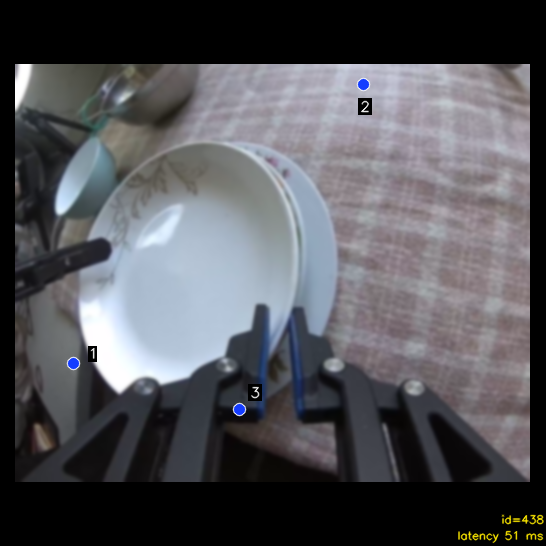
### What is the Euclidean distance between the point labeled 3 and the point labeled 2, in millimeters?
Roughly 250 millimetres.

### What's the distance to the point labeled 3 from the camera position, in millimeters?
Roughly 69 millimetres.

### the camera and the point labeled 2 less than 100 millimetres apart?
No.

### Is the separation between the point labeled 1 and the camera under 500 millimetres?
Yes.

